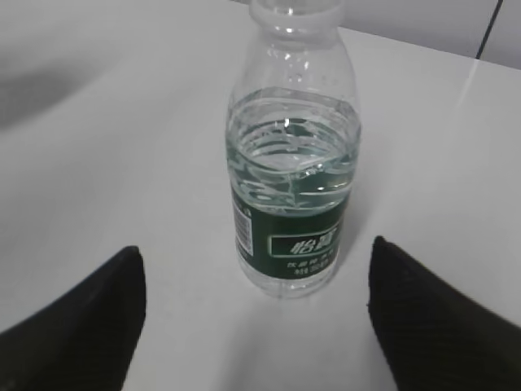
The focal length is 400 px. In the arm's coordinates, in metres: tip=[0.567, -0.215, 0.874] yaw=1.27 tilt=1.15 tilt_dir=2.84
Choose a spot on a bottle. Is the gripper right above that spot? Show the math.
Bottle: pixel (294, 126)
Going straight down, the gripper lands at: (253, 375)
Error right in the image ≈ 0.015 m
Error up in the image ≈ 0.060 m
Image right, in the arm's axes = (cos(yaw), sin(yaw)) = (cos(1.27), sin(1.27)) = (0.296, 0.955)
Image up, in the arm's axes = (-sin(yaw), cos(yaw)) = (-0.955, 0.296)
Move = error right · image right + error up · image up = 0.015 · (0.296, 0.955) + 0.060 · (-0.955, 0.296) = (-0.053, 0.032) m
Goal = tip + move = (0.567, -0.215) + (-0.053, 0.032) = (0.514, -0.183) m
Length of the move = √((-0.053)² + 0.032²) = 0.062 m
Lined up (within 0.02 m)? 0.062 ≥ 0.02, so no
